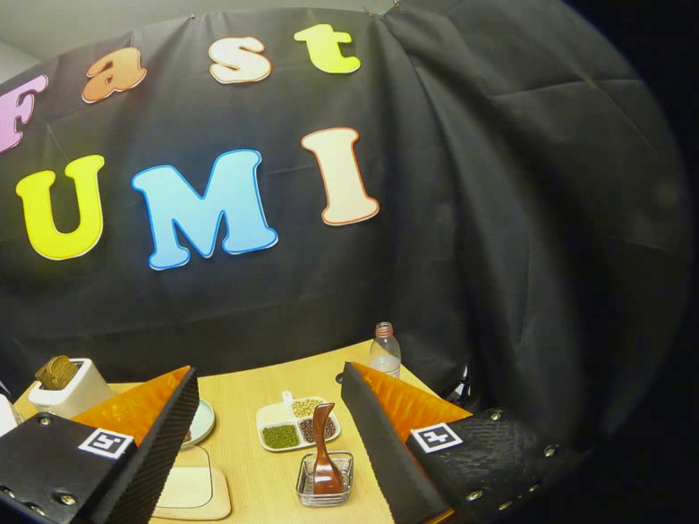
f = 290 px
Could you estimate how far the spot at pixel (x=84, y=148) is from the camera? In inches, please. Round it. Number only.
18
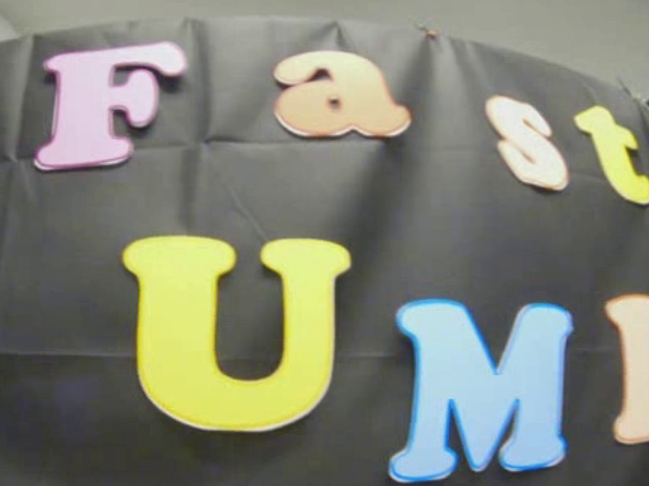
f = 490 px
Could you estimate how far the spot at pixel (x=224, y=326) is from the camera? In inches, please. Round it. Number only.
29
